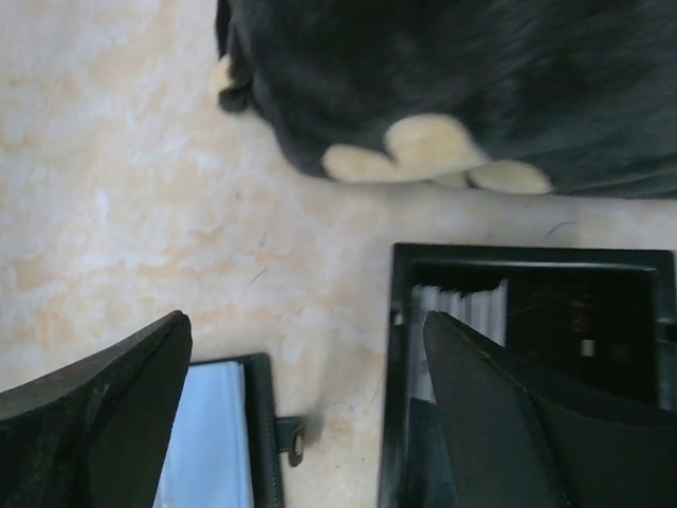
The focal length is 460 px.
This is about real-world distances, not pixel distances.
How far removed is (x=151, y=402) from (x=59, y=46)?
0.391m

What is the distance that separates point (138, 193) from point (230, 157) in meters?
0.076

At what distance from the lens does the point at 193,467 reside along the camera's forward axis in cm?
27.5

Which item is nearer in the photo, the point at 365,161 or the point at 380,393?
the point at 365,161

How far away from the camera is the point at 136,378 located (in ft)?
0.334

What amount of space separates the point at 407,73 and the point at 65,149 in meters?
0.308

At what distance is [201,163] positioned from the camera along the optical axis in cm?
33.1

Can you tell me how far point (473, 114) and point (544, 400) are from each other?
0.403ft

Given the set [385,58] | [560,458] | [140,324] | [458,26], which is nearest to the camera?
[560,458]

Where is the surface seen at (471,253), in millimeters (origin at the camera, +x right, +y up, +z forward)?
(61, 0, 213)

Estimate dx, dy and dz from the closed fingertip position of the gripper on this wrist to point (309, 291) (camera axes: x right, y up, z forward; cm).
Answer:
(-1.0, -0.3, 15.1)

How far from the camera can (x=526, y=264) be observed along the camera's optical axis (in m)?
0.207

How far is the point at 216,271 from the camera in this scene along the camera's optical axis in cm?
31.3

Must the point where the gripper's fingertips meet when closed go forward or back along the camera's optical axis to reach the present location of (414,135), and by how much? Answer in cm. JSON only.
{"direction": "forward", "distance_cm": 4.8}

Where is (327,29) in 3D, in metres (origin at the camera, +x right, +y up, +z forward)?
(-0.004, 0.085, 0.173)

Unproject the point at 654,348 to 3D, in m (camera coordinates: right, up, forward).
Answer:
(0.132, -0.040, 0.194)

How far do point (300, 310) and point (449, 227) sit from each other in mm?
109

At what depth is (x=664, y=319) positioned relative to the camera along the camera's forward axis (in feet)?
0.633

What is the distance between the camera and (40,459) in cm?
6.6

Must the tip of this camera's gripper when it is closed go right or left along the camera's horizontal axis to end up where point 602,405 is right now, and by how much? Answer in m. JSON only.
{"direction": "right", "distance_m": 0.053}

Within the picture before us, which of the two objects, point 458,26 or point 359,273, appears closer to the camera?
point 458,26

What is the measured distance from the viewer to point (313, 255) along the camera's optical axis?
0.996ft

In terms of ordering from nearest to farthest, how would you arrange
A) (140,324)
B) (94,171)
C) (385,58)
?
(385,58) < (140,324) < (94,171)

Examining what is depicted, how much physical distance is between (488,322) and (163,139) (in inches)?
10.52

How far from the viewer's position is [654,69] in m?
0.135

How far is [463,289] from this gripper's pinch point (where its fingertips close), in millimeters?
95

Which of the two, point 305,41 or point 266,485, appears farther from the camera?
point 266,485
